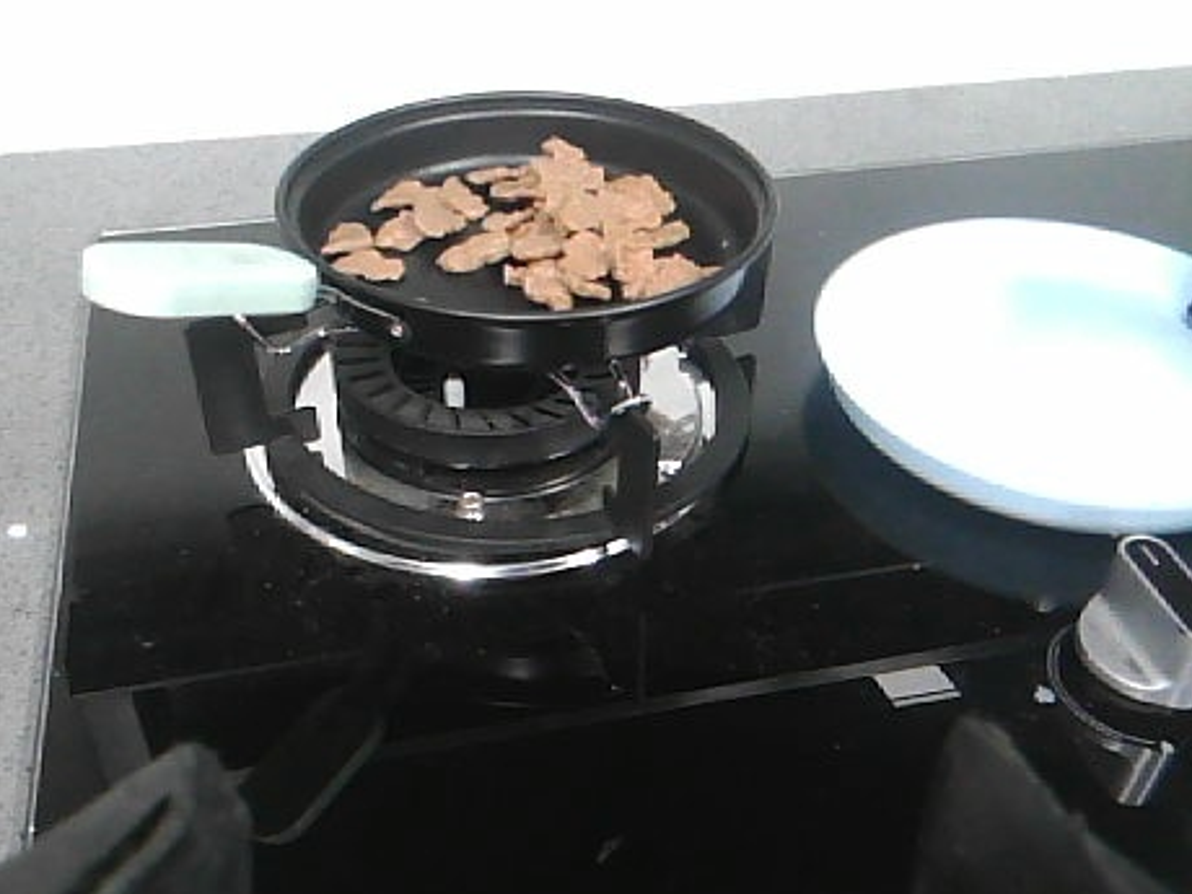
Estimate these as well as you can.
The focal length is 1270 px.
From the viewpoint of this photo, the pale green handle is 31 centimeters away.
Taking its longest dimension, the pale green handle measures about 6 centimeters.
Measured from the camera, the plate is 50 centimeters away.
